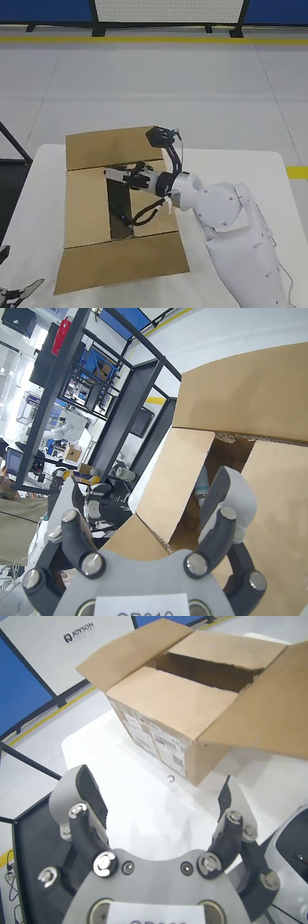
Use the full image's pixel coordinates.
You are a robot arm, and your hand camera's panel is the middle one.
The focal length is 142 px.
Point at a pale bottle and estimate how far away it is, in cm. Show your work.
Pixel: (203, 483)
Edges: (198, 504), (205, 466)
Size in pixels = √((205 − 198)² + (504 − 466)²) = 39 px
True size ≈ 10.2 cm
Distance from the camera = focal length × true size / size in pixels = 142 × 10.2 / 39 = 37.1 cm
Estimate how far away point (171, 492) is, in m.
0.286
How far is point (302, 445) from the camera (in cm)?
15.3
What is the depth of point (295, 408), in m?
0.154
